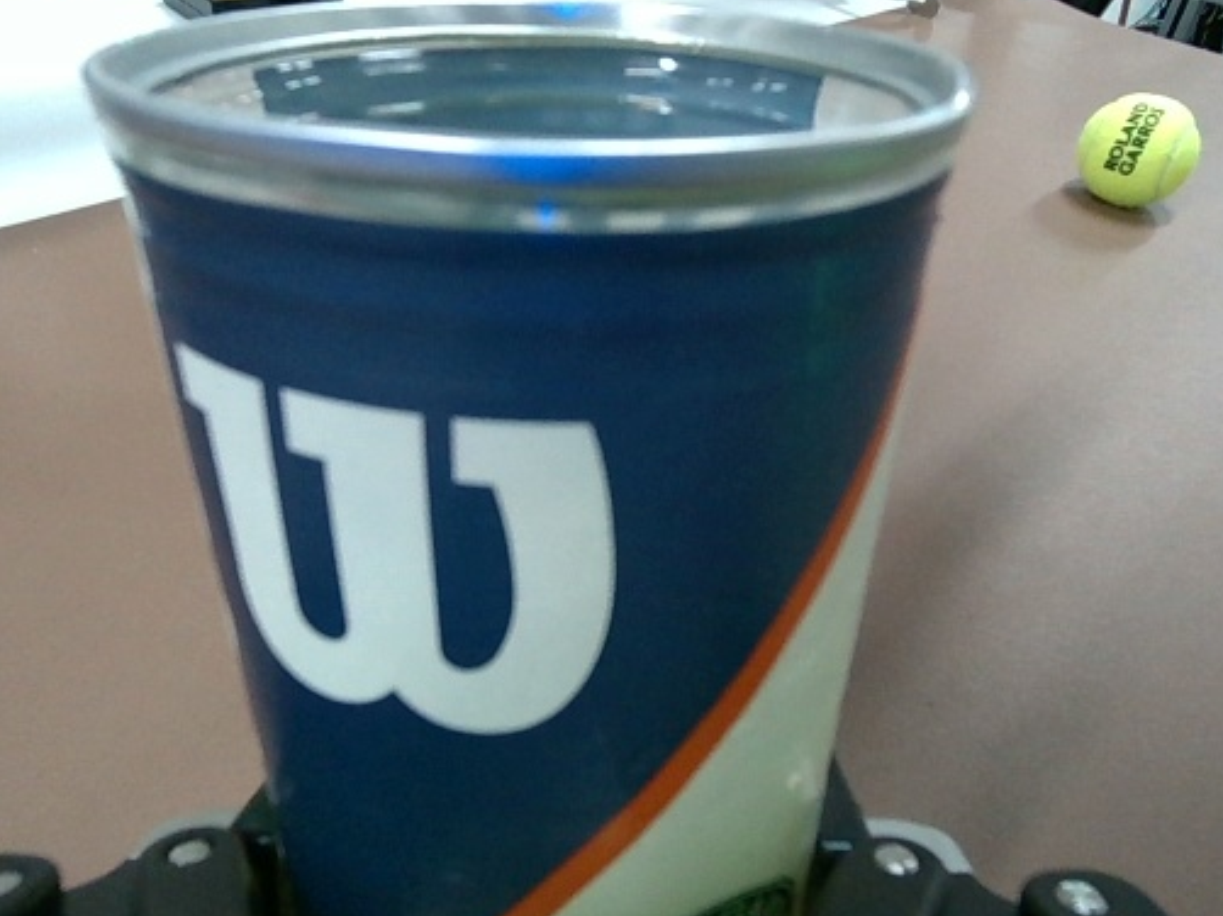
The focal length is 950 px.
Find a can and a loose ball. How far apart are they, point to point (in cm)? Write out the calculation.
Can: at (549, 503), depth ≈ 7.5 cm
Loose ball: at (1141, 144), depth ≈ 57.2 cm
Gap across the image ≈ 36.9 cm
Depth gap = 57.2 − 7.5 = 49.7 cm
Total distance = √(gap across the image² + depth gap²) = √(36.9² + 49.7²) = 61.9 cm
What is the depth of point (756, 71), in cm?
11.3
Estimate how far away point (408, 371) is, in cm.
7.1
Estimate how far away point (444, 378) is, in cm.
7.0
